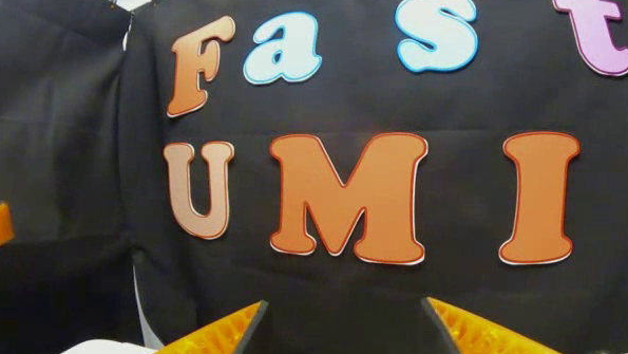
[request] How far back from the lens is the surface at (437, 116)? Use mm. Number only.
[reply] 630
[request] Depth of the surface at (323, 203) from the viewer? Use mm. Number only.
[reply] 722
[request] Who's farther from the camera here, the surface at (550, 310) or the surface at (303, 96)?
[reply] surface at (303, 96)
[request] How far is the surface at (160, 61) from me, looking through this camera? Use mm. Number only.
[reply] 1019
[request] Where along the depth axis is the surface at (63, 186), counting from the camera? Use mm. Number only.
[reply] 839
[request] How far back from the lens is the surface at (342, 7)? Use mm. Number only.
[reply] 741
